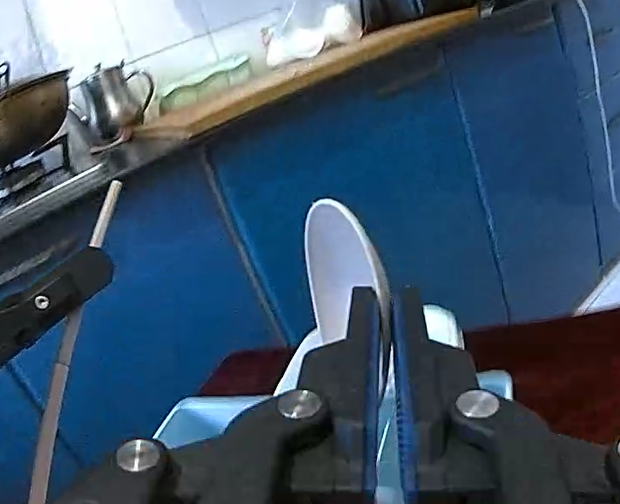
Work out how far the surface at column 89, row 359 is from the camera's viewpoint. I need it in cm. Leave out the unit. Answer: 67.9
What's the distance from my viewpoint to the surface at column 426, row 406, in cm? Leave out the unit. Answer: 8.6
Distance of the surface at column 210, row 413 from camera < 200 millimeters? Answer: No.
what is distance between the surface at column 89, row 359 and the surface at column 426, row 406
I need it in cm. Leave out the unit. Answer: 69.0
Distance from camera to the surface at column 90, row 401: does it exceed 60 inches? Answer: No.
